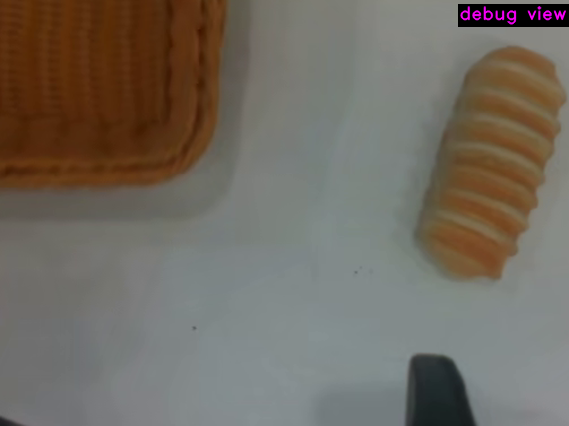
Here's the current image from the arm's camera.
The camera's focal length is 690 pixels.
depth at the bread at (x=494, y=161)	393 millimeters.
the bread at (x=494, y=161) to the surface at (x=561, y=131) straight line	79 millimeters.
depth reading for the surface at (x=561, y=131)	442 millimeters.
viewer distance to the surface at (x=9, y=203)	435 millimeters.
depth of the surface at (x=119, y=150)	382 millimeters.
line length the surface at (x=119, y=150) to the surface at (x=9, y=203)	101 millimeters.
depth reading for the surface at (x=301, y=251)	424 millimeters.
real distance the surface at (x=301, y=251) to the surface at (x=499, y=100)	148 millimeters.
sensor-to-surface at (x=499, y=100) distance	404 millimeters.
